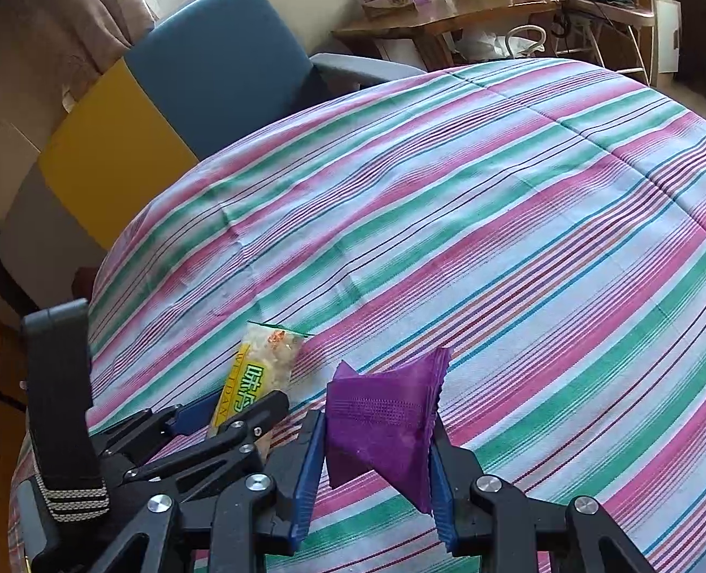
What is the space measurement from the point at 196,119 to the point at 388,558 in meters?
0.899

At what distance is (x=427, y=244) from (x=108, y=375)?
390 millimetres

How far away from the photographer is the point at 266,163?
361 millimetres

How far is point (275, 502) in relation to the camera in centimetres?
7.0

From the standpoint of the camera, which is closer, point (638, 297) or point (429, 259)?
point (638, 297)

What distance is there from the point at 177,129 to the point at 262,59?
271 millimetres

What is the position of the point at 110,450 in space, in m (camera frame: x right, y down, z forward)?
(-0.140, 0.086, 0.134)

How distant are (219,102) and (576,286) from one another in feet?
2.759

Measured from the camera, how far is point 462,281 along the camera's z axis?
7.92 inches

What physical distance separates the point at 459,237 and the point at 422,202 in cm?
5.2

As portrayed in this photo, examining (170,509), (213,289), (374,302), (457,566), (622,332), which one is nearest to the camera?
(170,509)

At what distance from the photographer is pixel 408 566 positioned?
118 mm

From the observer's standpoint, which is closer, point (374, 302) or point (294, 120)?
point (374, 302)

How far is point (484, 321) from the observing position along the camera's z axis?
0.592ft

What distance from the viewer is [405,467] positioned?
91 millimetres

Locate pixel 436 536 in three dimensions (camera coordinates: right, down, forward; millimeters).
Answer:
(40, 119, 123)

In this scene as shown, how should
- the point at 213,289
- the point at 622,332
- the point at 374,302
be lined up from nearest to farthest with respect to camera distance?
1. the point at 622,332
2. the point at 374,302
3. the point at 213,289

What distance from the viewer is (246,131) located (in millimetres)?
751

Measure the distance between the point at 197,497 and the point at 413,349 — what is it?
13.9 cm

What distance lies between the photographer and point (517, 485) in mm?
122

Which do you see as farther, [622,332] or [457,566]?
[622,332]

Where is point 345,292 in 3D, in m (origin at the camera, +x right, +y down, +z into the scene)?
(-0.005, 0.004, 0.235)

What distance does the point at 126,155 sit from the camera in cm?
66.8
